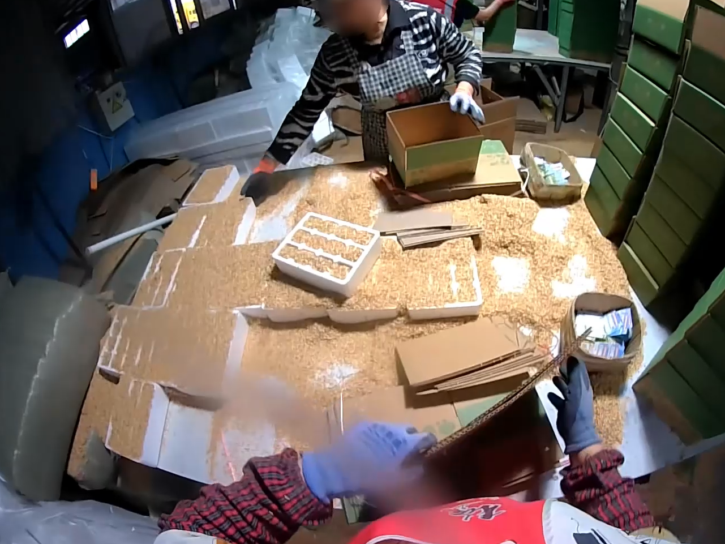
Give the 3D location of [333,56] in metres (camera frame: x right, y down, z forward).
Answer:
(-0.120, -0.711, 0.991)

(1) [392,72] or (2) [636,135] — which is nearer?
(2) [636,135]

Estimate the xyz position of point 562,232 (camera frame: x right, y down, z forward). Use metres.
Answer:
(0.623, -0.124, 0.957)

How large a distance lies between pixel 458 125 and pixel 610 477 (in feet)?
3.555

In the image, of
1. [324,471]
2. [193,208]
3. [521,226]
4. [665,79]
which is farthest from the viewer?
[193,208]

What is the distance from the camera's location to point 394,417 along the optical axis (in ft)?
2.210

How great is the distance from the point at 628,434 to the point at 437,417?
0.474m

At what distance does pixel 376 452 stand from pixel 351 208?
3.058 ft

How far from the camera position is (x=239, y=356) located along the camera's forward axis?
886 millimetres

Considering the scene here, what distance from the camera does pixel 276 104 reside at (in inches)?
85.93

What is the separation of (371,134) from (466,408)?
1.033 meters

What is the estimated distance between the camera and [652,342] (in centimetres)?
67.7

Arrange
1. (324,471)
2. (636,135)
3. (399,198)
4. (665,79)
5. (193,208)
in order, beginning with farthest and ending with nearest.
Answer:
(193,208)
(399,198)
(636,135)
(665,79)
(324,471)

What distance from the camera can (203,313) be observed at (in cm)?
92.5

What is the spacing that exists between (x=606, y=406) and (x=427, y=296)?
52.3 centimetres

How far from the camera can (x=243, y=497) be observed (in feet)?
0.964

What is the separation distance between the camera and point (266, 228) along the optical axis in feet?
3.953

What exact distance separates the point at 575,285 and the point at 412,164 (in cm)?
59.9

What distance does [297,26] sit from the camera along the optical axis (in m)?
2.458

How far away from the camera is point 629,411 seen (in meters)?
0.600

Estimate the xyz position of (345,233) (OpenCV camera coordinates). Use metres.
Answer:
(-0.045, -0.099, 0.911)

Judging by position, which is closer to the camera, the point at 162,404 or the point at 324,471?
the point at 324,471

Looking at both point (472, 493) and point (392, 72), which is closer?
point (472, 493)
